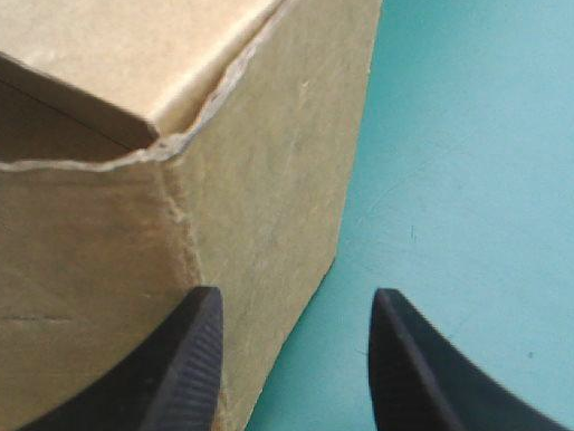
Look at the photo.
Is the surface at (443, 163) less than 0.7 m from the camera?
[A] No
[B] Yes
[B]
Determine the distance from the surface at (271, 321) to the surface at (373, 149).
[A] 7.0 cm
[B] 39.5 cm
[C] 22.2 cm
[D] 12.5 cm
[D]
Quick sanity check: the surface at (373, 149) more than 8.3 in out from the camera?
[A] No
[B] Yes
[B]
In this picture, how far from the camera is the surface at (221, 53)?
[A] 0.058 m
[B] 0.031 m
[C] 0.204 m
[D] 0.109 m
[D]
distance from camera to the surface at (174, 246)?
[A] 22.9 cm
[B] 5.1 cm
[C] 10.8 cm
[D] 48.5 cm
[C]
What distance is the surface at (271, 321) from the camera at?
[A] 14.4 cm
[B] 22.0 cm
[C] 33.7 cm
[B]
